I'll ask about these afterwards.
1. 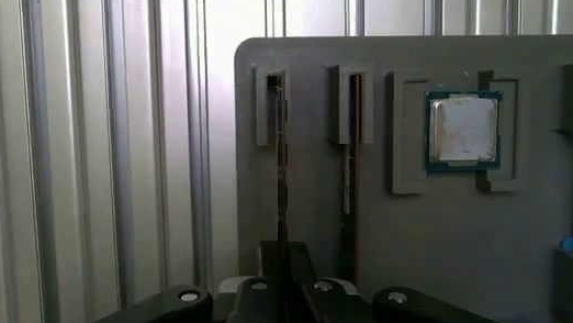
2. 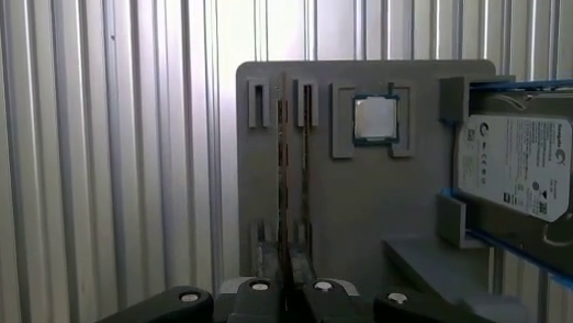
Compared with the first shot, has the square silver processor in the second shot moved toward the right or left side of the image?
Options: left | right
left
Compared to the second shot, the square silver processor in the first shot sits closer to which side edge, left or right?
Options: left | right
right
